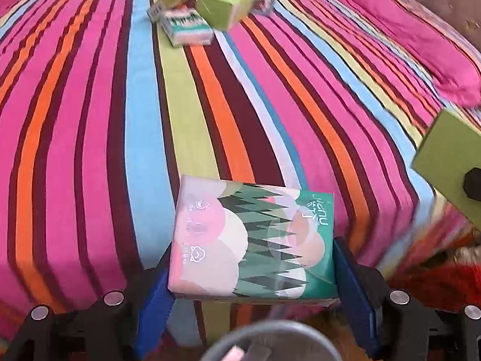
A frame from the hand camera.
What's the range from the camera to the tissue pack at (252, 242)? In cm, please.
10.2
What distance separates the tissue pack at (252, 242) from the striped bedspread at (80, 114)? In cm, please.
19.4
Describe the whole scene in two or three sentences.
A gripper with two blue fingers holds a small pack decorated with green trees and pastel rounded shapes. Below and behind it is a brightly striped cloth, with a few more small packs or boxes near the top of the view. A round, pale container is partly visible at the bottom, and a green object with a dark round spot is at the right.
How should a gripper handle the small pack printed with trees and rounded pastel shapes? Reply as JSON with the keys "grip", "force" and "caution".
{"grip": "hold it by two opposite sides", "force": "light", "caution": "avoid squeezing hard, as the pack could crumple"}
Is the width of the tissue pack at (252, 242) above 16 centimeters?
No
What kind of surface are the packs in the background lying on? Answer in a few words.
A colorful striped cloth
